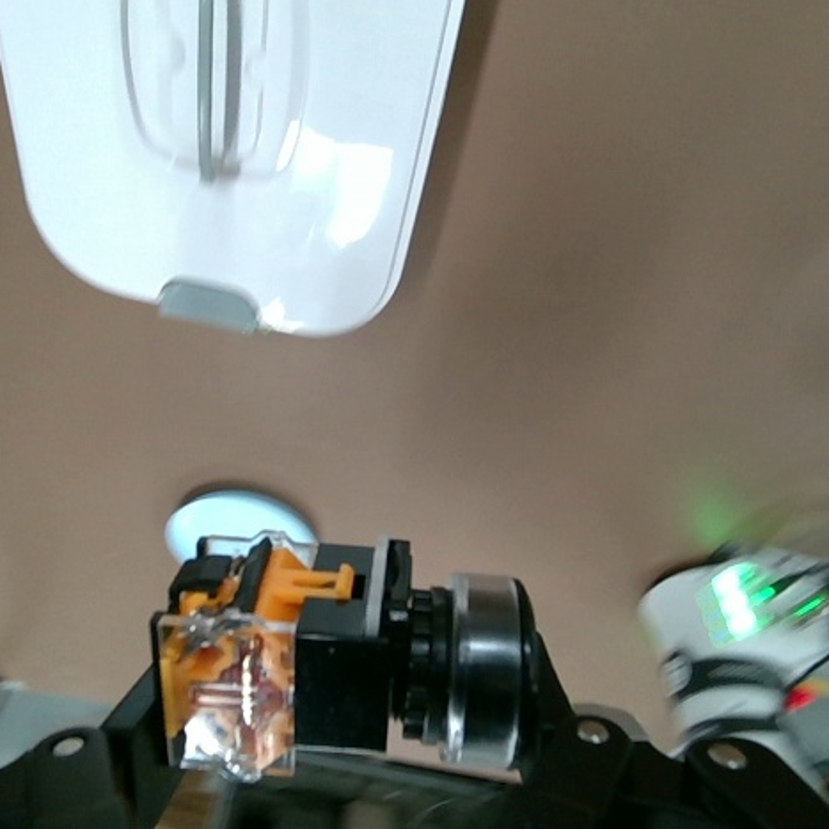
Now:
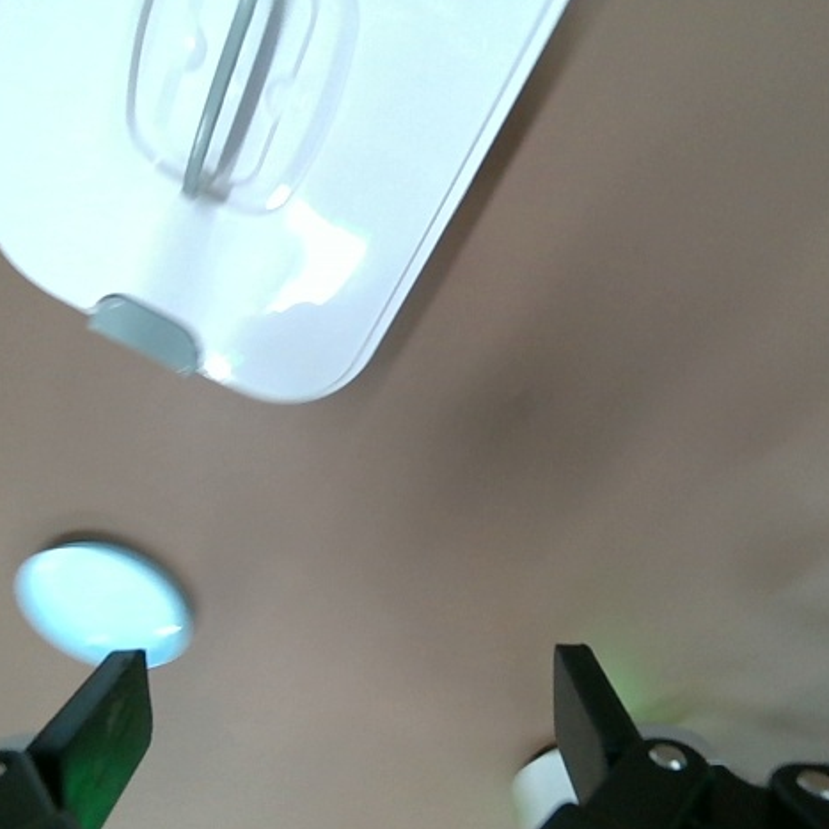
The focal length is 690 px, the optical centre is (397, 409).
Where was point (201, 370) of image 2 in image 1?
[261, 325]
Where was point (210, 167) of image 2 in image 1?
[218, 149]
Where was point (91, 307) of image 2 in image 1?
[157, 297]
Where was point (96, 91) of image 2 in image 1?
[106, 113]
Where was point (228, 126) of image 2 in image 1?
[222, 109]
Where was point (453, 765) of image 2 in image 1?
[580, 610]
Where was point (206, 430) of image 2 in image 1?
[283, 372]
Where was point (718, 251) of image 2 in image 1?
[708, 77]
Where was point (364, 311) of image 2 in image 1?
[384, 236]
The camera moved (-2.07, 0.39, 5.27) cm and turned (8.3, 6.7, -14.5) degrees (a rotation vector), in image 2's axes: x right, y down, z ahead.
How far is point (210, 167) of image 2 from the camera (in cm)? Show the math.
Same point in image 1: (218, 149)
Lens distortion: small
Without the rotation = (218, 149) rotated by (-8.3, -6.7, 14.5) degrees = (199, 206)
Disparity in y = 206 - 167 = 39 px
Pixels from centre = 206 - 409 = -203 px
Depth = (focal length * move down - pixels from centre * move ahead) / disparity = (690 * 0.39 - (-203) * 5.27) / 39 = (269.1 - (-1069.81)) / 39 = 1338.91 / 39 = 34.3 cm
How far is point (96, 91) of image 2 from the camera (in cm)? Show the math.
Same point in image 1: (106, 113)
Lens distortion: small
Without the rotation = (106, 113) rotated by (-8.3, -6.7, 14.5) degrees = (99, 141)
Disparity in y = 141 - 91 = 50 px
Pixels from centre = 141 - 409 = -268 px
Depth = (focal length * move down - pixels from centre * move ahead) / disparity = (690 * 0.39 - (-268) * 5.27) / 50 = (269.1 - (-1412.36)) / 50 = 1681.46 / 50 = 33.6 cm
